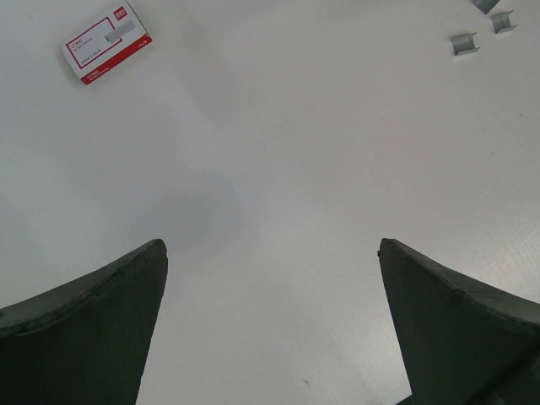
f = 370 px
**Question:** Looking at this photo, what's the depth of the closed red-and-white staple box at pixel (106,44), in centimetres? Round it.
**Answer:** Roughly 30 centimetres from the viewpoint.

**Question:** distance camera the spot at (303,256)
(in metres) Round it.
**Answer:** Depth: 0.29 metres.

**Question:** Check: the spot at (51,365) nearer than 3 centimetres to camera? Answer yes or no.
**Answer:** no

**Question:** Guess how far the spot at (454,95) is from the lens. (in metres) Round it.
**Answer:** Estimated at 0.29 metres.

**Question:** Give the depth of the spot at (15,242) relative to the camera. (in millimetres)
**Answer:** About 317 millimetres.

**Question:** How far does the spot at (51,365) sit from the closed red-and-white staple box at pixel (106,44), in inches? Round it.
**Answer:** 12 inches or so.

